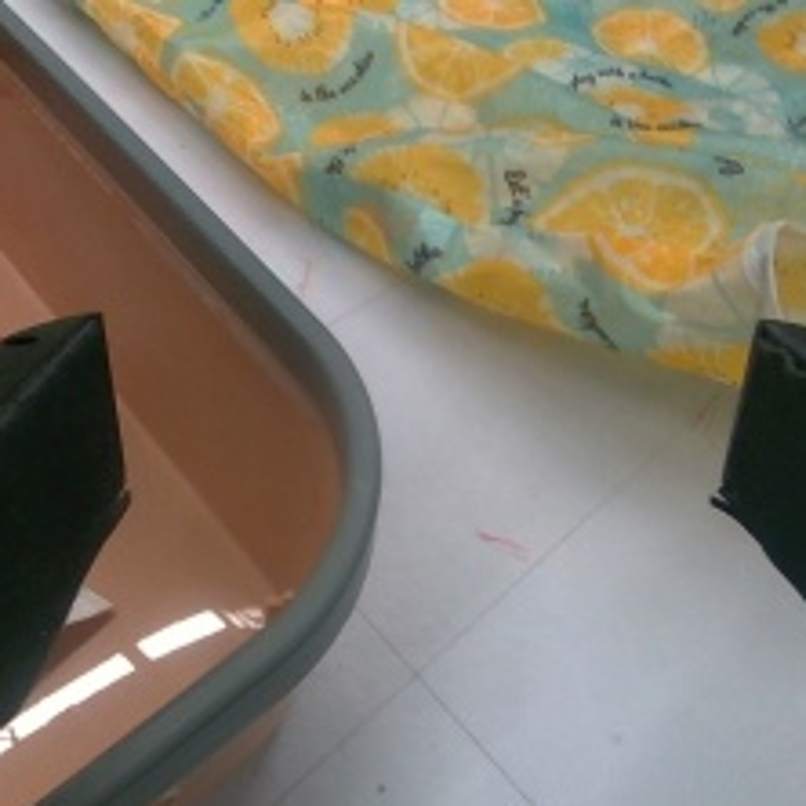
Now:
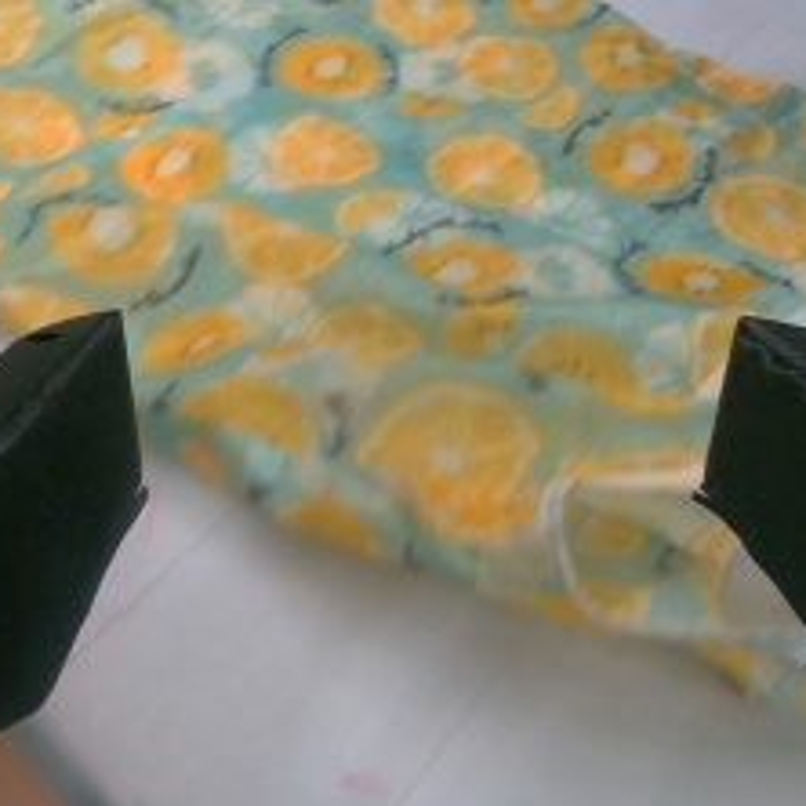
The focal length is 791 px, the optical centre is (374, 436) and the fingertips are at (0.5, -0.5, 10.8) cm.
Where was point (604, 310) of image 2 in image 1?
[783, 148]
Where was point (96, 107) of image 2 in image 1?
out of view
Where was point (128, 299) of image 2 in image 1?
[300, 88]
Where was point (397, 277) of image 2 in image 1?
[569, 99]
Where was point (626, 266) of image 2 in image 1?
[796, 131]
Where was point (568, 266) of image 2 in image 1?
[741, 116]
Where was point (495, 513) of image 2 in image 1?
[687, 265]
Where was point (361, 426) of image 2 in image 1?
[539, 202]
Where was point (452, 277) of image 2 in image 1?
[621, 112]
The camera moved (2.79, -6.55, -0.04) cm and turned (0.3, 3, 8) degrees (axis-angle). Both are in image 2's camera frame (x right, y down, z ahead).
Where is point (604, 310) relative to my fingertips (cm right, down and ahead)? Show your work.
Match in image 1: (783, 148)
Lens distortion: small
With the camera's turn undone = (783, 148) rotated by (-0.3, -3, -8) degrees = (689, 110)
Shift in y = 110 − 310 = -200 px
Pixels from centre = 110 − 436 = -326 px
Depth = (focal length × move down − pixels from centre × move ahead) ÷ shift = (791 × (-6.55) − (-326) × (-0.04)) ÷ (-200) = (-5181.05 − 13.04) ÷ (-200) = -5194.09 ÷ (-200) = 26.0 cm
Right of the camera = (x − centre x) × depth ÷ focal length = (604 − 374) × 26.0 ÷ 791 = 7.6 cm
Down from the camera = (y − centre y) × depth ÷ focal length = (310 − 436) × 26.0 ÷ 791 = -4.1 cm
From the fingertips = (right, down, depth) − fingertips = (7.6, -4.1, 26.0) − (0.5, -0.5, 10.8) = (7.1, -3.6, 15.2) cm
If I closed now, would that point be between the fingertips? no
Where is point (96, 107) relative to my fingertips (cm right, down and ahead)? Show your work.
Match in image 1: out of view, so can't triangulate
Estimated depth ≈ 31.4 cm
Right of the camera ≈ -11.1 cm
Down from the camera ≈ -13.2 cm
From the fingertips = (right, down, depth) − fingertips = (-11.1, -13.2, 31.4) − (0.5, -0.5, 10.8) = (-11.6, -12.7, 20.6) cm
If I closed now, would that point be between the fingertips? no
